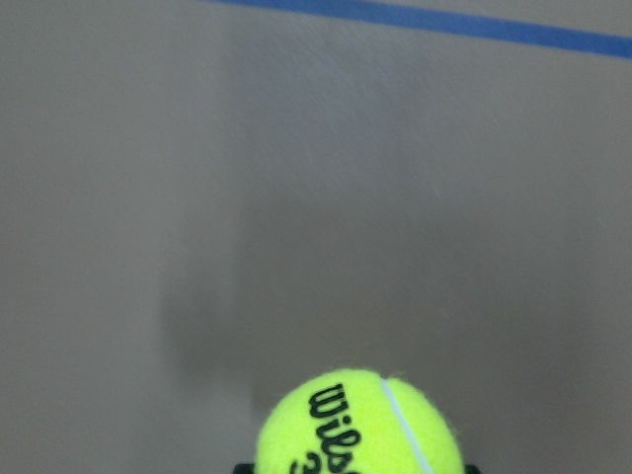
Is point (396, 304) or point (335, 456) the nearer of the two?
point (335, 456)

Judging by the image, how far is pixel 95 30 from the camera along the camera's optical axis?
0.20 meters

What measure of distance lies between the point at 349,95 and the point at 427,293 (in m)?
0.09

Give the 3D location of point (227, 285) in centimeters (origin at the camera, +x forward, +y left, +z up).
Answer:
(19.5, 3.7, -2.1)

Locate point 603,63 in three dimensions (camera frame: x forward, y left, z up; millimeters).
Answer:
(209, -133, 79)

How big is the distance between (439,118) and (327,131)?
0.05 m

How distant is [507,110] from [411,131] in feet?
0.15

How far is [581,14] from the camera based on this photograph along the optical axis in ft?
0.69

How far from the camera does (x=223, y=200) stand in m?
0.20

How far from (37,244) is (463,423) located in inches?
7.78

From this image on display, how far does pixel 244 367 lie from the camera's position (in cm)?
19.4

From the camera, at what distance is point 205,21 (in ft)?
0.67

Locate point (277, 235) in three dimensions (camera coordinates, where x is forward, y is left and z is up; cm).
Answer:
(19.8, 1.6, 0.0)

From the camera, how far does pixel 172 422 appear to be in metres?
0.19

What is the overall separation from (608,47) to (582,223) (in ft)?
0.27

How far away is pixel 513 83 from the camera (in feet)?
0.68

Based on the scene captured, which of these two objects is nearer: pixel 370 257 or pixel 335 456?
pixel 335 456

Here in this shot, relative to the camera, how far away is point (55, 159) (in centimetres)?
19.7

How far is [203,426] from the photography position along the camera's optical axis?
0.629 feet

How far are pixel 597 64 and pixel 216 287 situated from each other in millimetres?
200

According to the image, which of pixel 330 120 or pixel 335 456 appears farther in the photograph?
pixel 330 120
